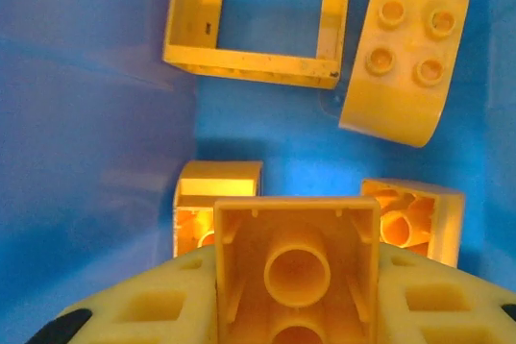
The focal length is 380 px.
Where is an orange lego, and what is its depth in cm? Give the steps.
Pixel: (299, 258)
Edge pixels: (217, 274), (377, 274)
Span in the image = 377 - 217 = 160 px
True span ≈ 3.0 cm
Distance from the camera = focal length · true span / span in the image = 380 · 3.0 / 160 = 7.1 cm
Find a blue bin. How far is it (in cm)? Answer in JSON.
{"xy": [91, 126], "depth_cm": 9.8}
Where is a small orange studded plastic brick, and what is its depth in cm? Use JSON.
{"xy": [423, 214], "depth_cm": 13.4}
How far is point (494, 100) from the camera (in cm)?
15.0
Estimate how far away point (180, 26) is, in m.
0.142
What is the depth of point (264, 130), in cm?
16.4
